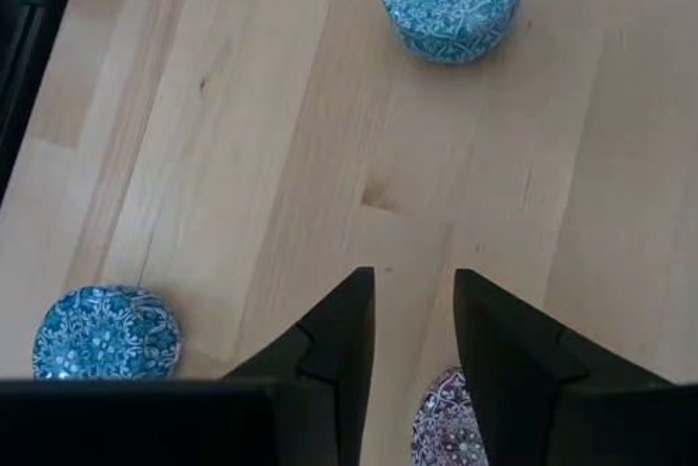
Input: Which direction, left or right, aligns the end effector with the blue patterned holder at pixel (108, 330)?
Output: left
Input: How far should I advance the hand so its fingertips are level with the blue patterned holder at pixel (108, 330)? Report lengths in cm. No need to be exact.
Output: 8
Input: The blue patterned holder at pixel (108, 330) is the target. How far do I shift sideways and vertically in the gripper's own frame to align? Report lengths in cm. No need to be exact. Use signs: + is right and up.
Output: [-13, -7]
